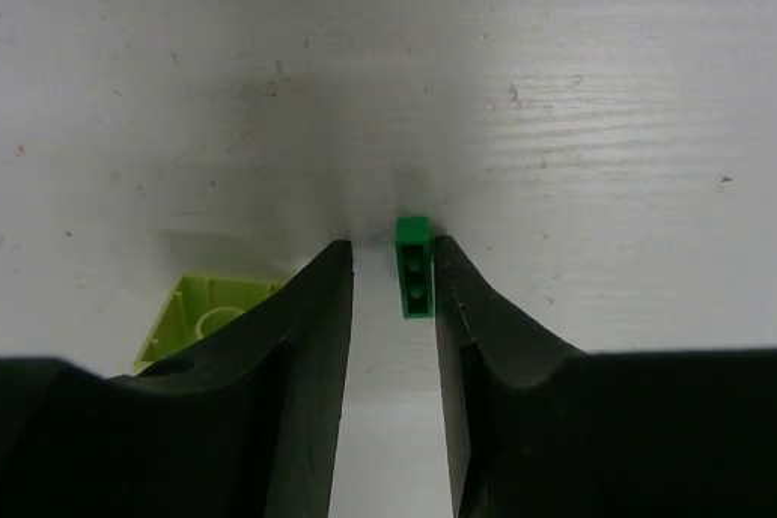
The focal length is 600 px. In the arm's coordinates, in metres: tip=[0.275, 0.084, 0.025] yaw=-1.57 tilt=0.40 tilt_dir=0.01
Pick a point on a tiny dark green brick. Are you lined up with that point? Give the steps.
Tiny dark green brick: at (413, 235)
Where the gripper would land: (393, 249)
Offset right in the image ≈ 0.005 m
Offset up in the image ≈ 0.006 m
Image right, in the arm's axes = (cos(yaw), sin(yaw)) = (cos(-1.57), sin(-1.57)) = (0.001, -1.000)
Image up, in the arm's axes = (-sin(yaw), cos(yaw)) = (1.000, 0.001)
Move = offset right * image right + offset up * image up = 0.005 * (0.001, -1.000) + 0.006 * (1.000, 0.001) = (0.006, -0.005) m
Goal = tip + move = (0.275, 0.084) + (0.006, -0.005) = (0.281, 0.079) m
Length of the move = sqrt(0.006^2 + (-0.005)^2) = 0.008 m
Lined up (within 0.02 m)? 0.008 < 0.02, so yes
